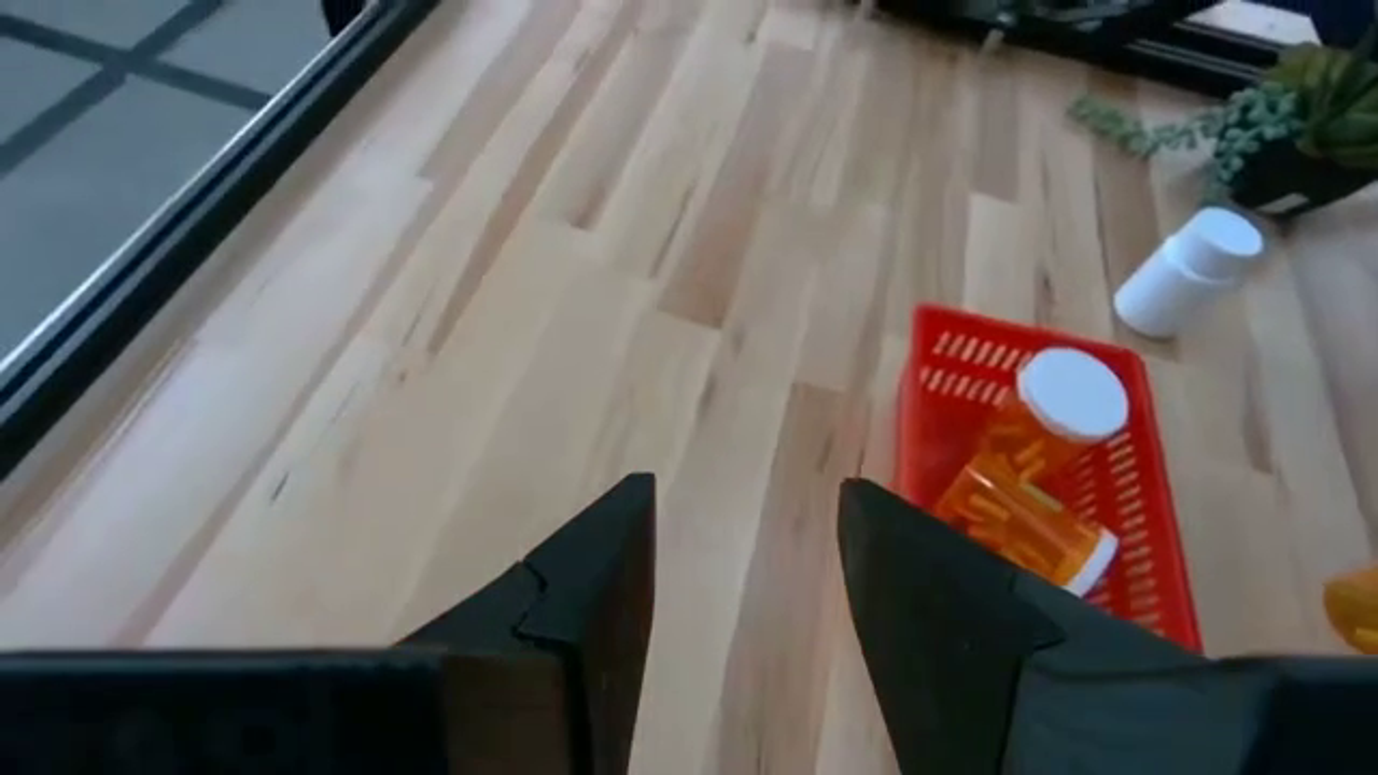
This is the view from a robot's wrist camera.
Does the pill bottle seen at (1006, 515) lie within pixel columns width / 2 to width? Answer: yes
If the gripper ignored the item closer to the image's top edge, which of the pill bottle seen at (1006, 515) or the white cap seen at (1073, 397) would it pick? Answer: the pill bottle
Panning which way, left or right, would carry the white cap seen at (1073, 397) out of view before it ever reaches the centre? Answer: left
